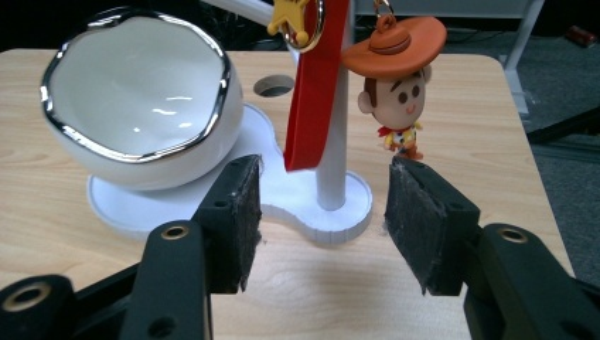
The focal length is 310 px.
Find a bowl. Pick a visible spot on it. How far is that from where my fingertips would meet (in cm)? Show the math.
Where the fingertips would meet: pixel (323, 187), depth ≈ 11.2 cm
Bowl: pixel (142, 102), depth ≈ 26.7 cm
Ahead = object depth − fingertip depth = 26.7 − 11.2 = 15.5 cm
Right of the fingertips ≈ -14.6 cm
Down from the fingertips ≈ -6.5 cm
Total distance = √(ahead² + right² + down²) = √(15.5² + (-14.6)² + (-6.5)²) = 22.3 cm
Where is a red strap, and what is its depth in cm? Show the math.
Location: (319, 60)
Edge pixels: (296, 81), (334, 88)
Size in the image = √((334 − 296)² + (88 − 81)²) = 39 px
Actual size ≈ 1.8 cm
Distance = focal length × actual size ÷ size in the image = 310 × 1.8 ÷ 39 = 14.3 cm
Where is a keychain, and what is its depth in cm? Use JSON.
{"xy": [391, 58], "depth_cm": 13.8}
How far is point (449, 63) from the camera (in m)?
0.354
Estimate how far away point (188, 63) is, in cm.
26.1
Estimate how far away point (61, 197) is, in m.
0.276
